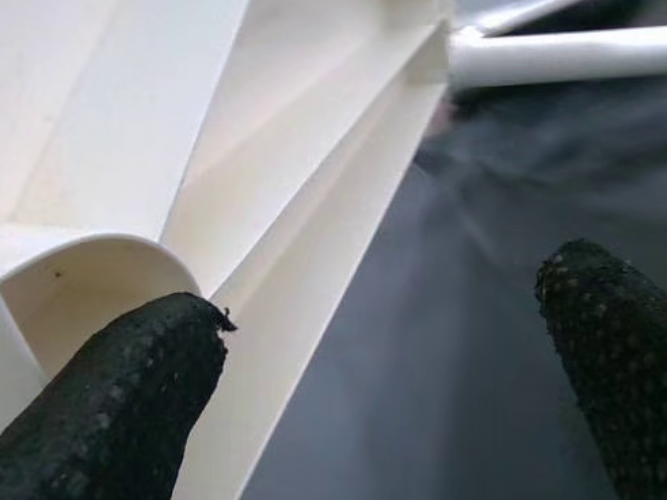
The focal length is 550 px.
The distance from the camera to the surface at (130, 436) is 0.066 meters.
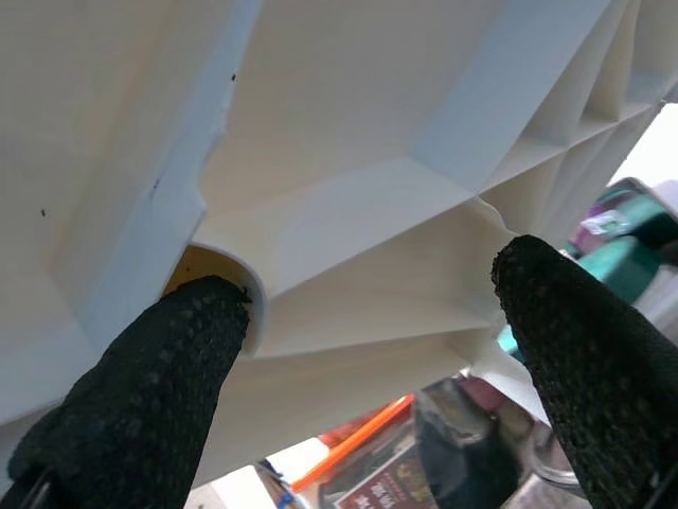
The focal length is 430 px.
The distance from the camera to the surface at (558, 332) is 0.076 meters.
